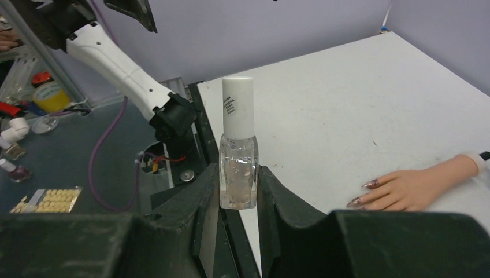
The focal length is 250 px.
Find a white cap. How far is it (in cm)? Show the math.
Location: (237, 85)
Opposite edges: (237, 77), (239, 139)
Size in pixels = sqrt((239 - 237)^2 + (139 - 77)^2) = 62 px
Physical size: about 2.9 cm
Distance = focal length * physical size / size in pixels = 250 * 2.9 / 62 = 11.7 cm
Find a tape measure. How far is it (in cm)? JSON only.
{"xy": [49, 98], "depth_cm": 72.6}
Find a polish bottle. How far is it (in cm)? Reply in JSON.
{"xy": [14, 150], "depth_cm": 63.7}
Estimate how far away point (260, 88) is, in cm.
73.8
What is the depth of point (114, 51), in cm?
45.5
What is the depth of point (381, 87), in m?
0.696
